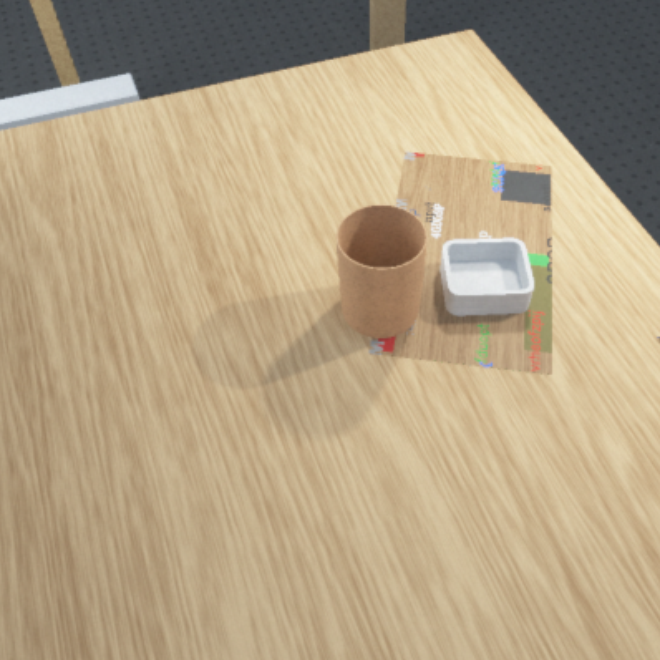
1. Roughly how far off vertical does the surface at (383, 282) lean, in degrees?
~0 deg.
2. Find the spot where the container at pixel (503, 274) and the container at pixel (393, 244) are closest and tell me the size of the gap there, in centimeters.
~3.2 cm.
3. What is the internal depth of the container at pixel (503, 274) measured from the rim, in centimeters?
~3.3 cm.
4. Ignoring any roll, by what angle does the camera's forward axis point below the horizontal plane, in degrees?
~52 deg.
